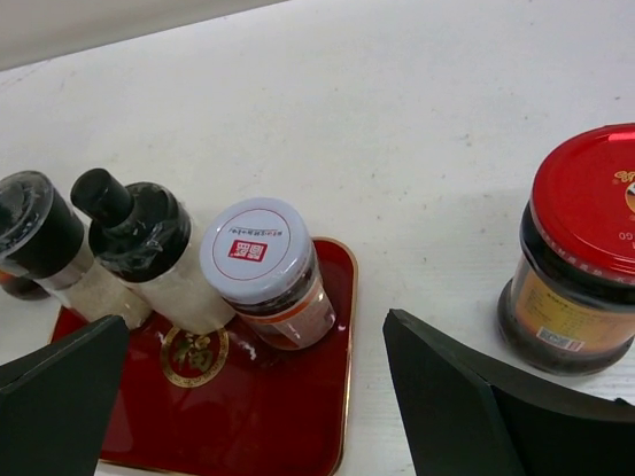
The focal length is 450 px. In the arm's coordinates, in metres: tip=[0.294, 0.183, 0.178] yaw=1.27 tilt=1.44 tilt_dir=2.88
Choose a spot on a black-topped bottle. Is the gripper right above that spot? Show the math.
Black-topped bottle: at (144, 238)
Where the gripper would land: (342, 421)
Offset right in the image: about -0.081 m
Offset up in the image: about 0.082 m
Image right, in the arm's axes = (cos(yaw), sin(yaw)) = (cos(1.27), sin(1.27)) = (0.296, 0.955)
Image up, in the arm's axes = (-sin(yaw), cos(yaw)) = (-0.955, 0.296)
Move = offset right * image right + offset up * image up = -0.081 * (0.296, 0.955) + 0.082 * (-0.955, 0.296) = (-0.102, -0.053) m
New position = tip + move = (0.294, 0.183) + (-0.102, -0.053) = (0.192, 0.130) m
Distance to move = sqrt((-0.102)^2 + (-0.053)^2) = 0.115 m
Lined up (within 0.02 m)? 0.115 >= 0.02, so no
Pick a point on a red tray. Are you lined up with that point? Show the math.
Red tray: at (219, 406)
Where the gripper would land: (342, 421)
Offset right in the image: about -0.085 m
Offset up in the image: about 0.020 m
Image right, in the arm's axes = (cos(yaw), sin(yaw)) = (cos(1.27), sin(1.27)) = (0.296, 0.955)
Image up, in the arm's axes = (-sin(yaw), cos(yaw)) = (-0.955, 0.296)
Move = offset right * image right + offset up * image up = -0.085 * (0.296, 0.955) + 0.020 * (-0.955, 0.296) = (-0.044, -0.075) m
New position = tip + move = (0.294, 0.183) + (-0.044, -0.075) = (0.250, 0.108) m
Distance to move = sqrt((-0.044)^2 + (-0.075)^2) = 0.087 m
Lined up (within 0.02 m)? 0.087 >= 0.02, so no
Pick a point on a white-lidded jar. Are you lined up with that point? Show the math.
White-lidded jar: at (258, 254)
Where the gripper would land: (342, 421)
Offset right in the image: about -0.020 m
Offset up in the image: about 0.069 m
Image right, in the arm's axes = (cos(yaw), sin(yaw)) = (cos(1.27), sin(1.27)) = (0.296, 0.955)
Image up, in the arm's axes = (-sin(yaw), cos(yaw)) = (-0.955, 0.296)
Move = offset right * image right + offset up * image up = -0.020 * (0.296, 0.955) + 0.069 * (-0.955, 0.296) = (-0.072, 0.001) m
New position = tip + move = (0.294, 0.183) + (-0.072, 0.001) = (0.222, 0.184) m
Distance to move = sqrt((-0.072)^2 + 0.001^2) = 0.072 m
Lined up (within 0.02 m)? 0.072 >= 0.02, so no
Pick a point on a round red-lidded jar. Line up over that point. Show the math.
Round red-lidded jar: at (567, 303)
Where the gripper would land: (342, 421)
Offset right in the image: about 0.113 m
Offset up in the image: about 0.021 m
Image right, in the arm's axes = (cos(yaw), sin(yaw)) = (cos(1.27), sin(1.27)) = (0.296, 0.955)
Image up, in the arm's axes = (-sin(yaw), cos(yaw)) = (-0.955, 0.296)
Move = offset right * image right + offset up * image up = 0.113 * (0.296, 0.955) + 0.021 * (-0.955, 0.296) = (0.013, 0.114) m
New position = tip + move = (0.294, 0.183) + (0.013, 0.114) = (0.307, 0.297) m
Distance to move = sqrt(0.013^2 + 0.114^2) = 0.115 m
Lined up to begin with (within 0.02 m)? 0.115 >= 0.02, so no
